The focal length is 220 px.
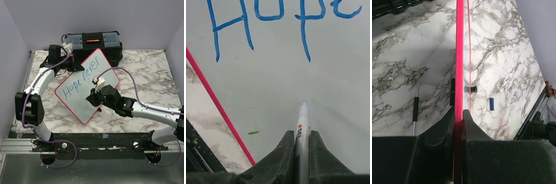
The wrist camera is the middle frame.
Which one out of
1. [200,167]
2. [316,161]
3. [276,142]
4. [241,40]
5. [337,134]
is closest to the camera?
[316,161]

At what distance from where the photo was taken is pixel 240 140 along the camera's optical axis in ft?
0.837

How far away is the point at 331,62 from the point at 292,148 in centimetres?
10.9

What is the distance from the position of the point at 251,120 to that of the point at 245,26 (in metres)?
0.098

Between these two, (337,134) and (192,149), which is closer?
(337,134)

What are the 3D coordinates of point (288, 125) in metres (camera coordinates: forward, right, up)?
(0.232, 0.011, -0.036)

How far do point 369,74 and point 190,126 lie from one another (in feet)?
1.206

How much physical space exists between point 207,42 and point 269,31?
5.9 cm

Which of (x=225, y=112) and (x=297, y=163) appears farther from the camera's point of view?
(x=225, y=112)

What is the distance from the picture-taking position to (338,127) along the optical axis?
0.219 metres

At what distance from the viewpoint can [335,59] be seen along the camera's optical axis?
0.189 m

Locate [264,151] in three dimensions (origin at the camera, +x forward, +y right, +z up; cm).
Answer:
(25.6, -1.6, -7.0)

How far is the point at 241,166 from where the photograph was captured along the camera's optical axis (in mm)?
360

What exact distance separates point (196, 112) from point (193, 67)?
234 millimetres

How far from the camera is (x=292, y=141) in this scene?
11.7 centimetres

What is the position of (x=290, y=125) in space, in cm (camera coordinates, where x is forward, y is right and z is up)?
(23.1, 1.4, -3.6)

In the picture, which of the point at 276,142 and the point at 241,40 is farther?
the point at 276,142

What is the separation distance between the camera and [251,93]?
22.5cm

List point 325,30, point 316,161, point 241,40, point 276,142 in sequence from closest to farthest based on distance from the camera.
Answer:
point 316,161, point 325,30, point 241,40, point 276,142

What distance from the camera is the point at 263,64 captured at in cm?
20.7

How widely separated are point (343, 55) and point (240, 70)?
0.319 feet

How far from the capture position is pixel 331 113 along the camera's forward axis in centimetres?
21.4

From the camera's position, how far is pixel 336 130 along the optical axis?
0.222 meters
